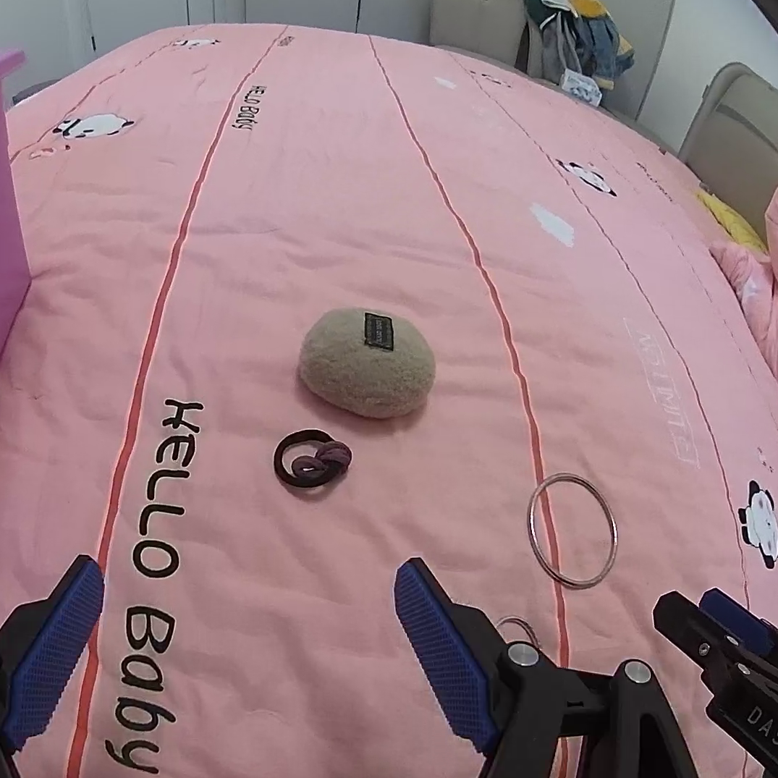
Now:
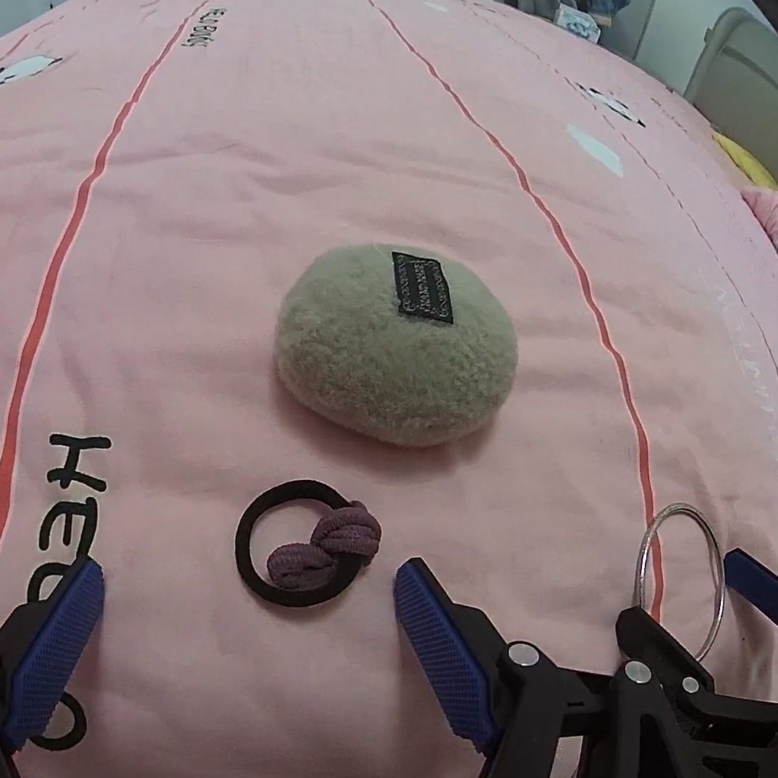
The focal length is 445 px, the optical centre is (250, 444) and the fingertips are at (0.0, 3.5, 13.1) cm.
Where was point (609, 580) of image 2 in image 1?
[505, 508]
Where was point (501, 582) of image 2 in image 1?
[422, 495]
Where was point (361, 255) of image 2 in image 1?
[348, 313]
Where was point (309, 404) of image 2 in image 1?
[316, 390]
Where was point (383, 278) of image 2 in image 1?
[358, 326]
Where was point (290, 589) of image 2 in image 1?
[303, 477]
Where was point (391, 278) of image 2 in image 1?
[363, 326]
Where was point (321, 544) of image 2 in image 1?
[320, 457]
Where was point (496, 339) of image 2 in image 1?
[418, 359]
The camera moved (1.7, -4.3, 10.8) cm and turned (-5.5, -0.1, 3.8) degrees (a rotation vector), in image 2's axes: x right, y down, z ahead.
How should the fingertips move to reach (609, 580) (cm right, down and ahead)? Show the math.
In image 1: (505, 508)
Lens distortion: too large to triangulate
Depth by eye ≈ 11.3 cm
Right of the camera ≈ 12.7 cm
Down from the camera ≈ 4.8 cm
From the fingertips = (right, down, depth) − fingertips = (12.7, 4.8, 11.3) − (0.0, 3.5, 13.1) = (12.7, 1.3, -1.8) cm
Would closing now pinch that exact spot? no
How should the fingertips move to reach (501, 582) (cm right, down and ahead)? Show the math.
In image 1: (422, 495)
Lens distortion: too large to triangulate
Depth by eye ≈ 11.6 cm
Right of the camera ≈ 7.7 cm
Down from the camera ≈ 4.2 cm
From the fingertips = (right, down, depth) − fingertips = (7.7, 4.2, 11.6) − (0.0, 3.5, 13.1) = (7.7, 0.7, -1.5) cm
Would closing now pinch that exact spot? no
